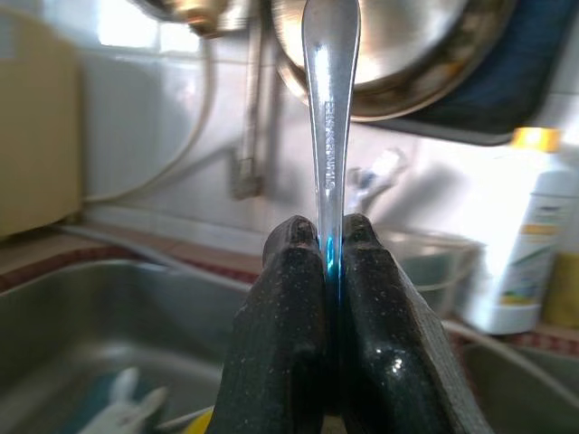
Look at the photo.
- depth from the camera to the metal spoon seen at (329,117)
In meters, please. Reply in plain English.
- About 0.10 m.
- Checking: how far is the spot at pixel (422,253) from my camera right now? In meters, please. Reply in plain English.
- Maybe 0.38 m.
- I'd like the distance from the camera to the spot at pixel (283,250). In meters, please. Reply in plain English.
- The depth is 0.08 m.
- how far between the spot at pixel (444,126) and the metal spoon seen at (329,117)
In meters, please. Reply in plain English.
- Close to 0.38 m.
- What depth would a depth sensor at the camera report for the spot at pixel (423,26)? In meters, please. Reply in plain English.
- That's 0.36 m.
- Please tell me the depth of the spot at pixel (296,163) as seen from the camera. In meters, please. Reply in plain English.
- Somewhere near 0.51 m.
